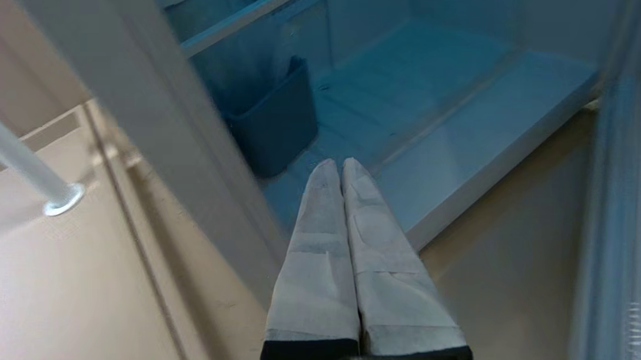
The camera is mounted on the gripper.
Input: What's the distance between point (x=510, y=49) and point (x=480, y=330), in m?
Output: around 0.286 m
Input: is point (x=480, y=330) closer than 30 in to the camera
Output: yep
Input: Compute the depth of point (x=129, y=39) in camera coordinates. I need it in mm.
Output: around 114 mm
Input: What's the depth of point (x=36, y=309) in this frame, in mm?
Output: around 404 mm
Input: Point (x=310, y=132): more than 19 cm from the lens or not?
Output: yep
